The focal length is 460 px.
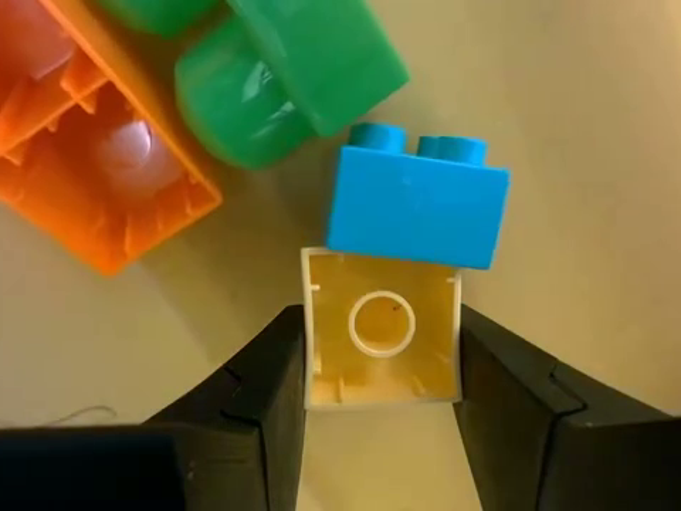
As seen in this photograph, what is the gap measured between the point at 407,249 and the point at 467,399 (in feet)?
0.121

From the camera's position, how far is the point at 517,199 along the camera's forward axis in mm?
124

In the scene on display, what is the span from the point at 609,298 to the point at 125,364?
139 mm

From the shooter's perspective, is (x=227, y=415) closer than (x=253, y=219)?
Yes

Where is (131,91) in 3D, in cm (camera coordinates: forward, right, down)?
(8.4, -3.8, -3.0)

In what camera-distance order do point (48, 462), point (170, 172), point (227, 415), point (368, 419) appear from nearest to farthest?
1. point (48, 462)
2. point (227, 415)
3. point (170, 172)
4. point (368, 419)

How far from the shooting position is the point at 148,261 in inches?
4.74

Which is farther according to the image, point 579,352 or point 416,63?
point 579,352

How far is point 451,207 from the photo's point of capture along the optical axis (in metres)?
0.086

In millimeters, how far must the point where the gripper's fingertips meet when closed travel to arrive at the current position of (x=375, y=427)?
43

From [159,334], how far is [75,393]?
0.030 meters

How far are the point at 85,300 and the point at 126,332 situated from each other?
0.014 metres

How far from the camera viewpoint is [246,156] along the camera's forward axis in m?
0.092

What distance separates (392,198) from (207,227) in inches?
2.18

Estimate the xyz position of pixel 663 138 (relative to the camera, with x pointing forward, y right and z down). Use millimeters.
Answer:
(123, 87, -32)

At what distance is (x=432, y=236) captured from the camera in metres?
0.087

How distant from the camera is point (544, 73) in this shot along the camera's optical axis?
117 mm

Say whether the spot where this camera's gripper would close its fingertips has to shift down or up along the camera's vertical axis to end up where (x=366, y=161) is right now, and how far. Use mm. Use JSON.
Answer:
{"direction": "up", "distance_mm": 35}

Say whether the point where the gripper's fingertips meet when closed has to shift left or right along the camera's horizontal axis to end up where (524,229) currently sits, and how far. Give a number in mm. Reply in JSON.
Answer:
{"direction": "right", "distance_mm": 39}

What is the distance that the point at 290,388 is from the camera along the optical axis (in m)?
0.081

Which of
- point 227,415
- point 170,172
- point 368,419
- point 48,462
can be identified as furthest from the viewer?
point 368,419

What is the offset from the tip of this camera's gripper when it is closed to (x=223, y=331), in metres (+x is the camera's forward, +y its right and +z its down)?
(0.018, -0.043, 0.002)

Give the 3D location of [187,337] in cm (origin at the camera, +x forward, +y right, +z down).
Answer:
(12.6, -4.2, 2.2)

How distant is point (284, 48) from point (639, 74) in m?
0.097

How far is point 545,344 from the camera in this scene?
0.445 ft

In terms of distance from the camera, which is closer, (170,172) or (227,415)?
(227,415)

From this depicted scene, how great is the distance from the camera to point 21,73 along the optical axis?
0.099 metres
